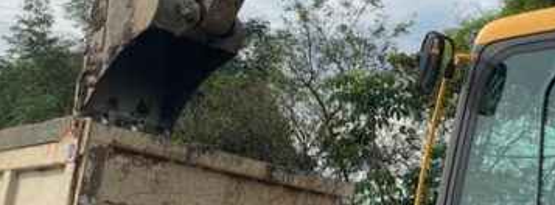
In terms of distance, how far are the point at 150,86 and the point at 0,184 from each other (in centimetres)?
116

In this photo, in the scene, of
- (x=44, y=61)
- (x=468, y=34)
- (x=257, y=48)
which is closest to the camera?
(x=468, y=34)

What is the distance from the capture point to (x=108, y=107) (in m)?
7.21

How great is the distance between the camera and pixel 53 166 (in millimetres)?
6177

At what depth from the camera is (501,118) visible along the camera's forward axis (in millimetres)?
3611

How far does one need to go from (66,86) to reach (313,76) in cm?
933

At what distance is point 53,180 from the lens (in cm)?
615

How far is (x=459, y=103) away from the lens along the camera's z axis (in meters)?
3.78

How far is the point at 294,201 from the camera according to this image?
22.3ft

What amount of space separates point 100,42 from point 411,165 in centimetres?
515

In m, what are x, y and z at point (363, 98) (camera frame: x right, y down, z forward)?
(0.93, -0.04, 11.52)

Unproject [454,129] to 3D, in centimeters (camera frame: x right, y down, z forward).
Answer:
(63, 10, 374)

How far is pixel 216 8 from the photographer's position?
7097mm

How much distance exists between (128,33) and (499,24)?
378cm

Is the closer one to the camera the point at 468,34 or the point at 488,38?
the point at 488,38

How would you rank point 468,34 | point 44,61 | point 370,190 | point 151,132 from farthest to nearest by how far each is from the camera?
point 44,61 > point 468,34 > point 370,190 > point 151,132

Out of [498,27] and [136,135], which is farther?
[136,135]

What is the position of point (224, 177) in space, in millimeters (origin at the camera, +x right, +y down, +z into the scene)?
(-320, 461, 6491)

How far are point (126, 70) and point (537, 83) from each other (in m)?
4.09

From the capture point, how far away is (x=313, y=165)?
12429 mm

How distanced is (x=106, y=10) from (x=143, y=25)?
594 mm

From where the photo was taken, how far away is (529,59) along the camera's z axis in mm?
3618

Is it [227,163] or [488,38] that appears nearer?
[488,38]
